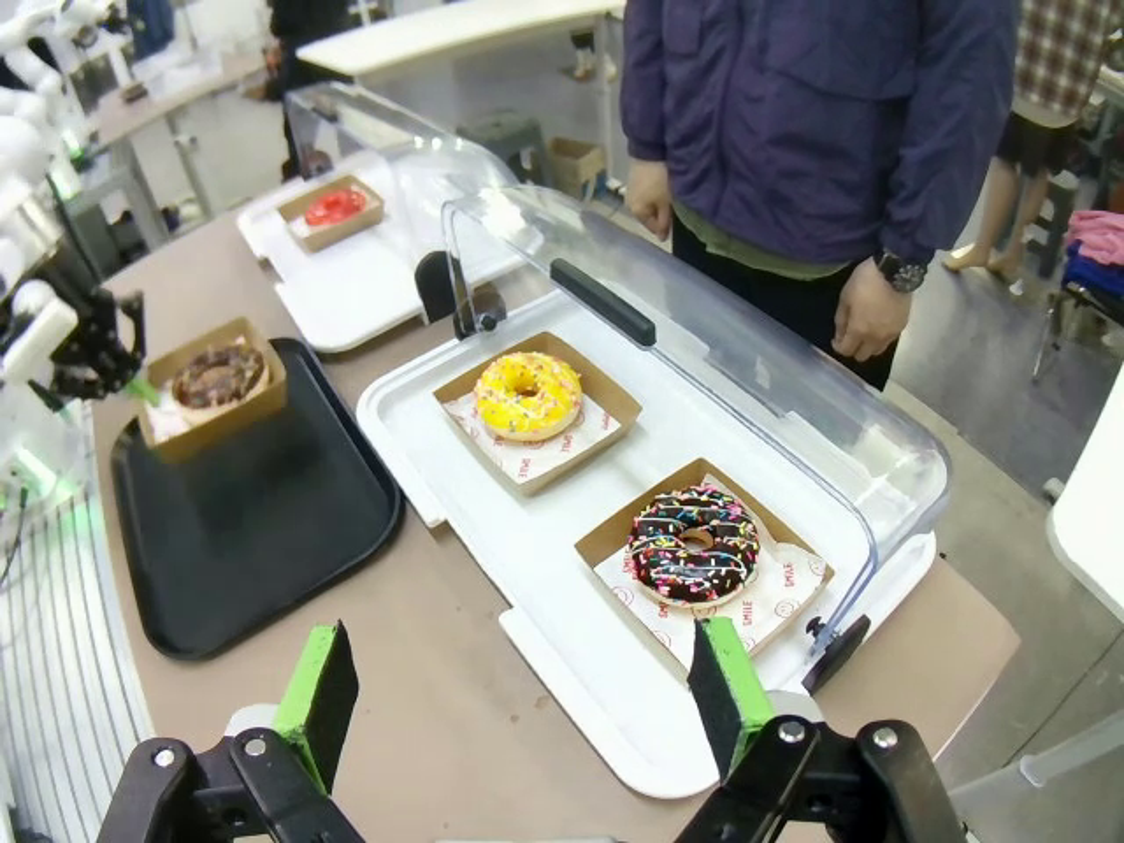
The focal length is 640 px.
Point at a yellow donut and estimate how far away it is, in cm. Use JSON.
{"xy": [529, 394], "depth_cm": 58.6}
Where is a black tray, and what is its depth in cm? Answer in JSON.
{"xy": [239, 531], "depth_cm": 56.3}
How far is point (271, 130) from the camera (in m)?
2.57
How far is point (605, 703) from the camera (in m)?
0.41
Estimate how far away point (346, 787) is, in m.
0.41
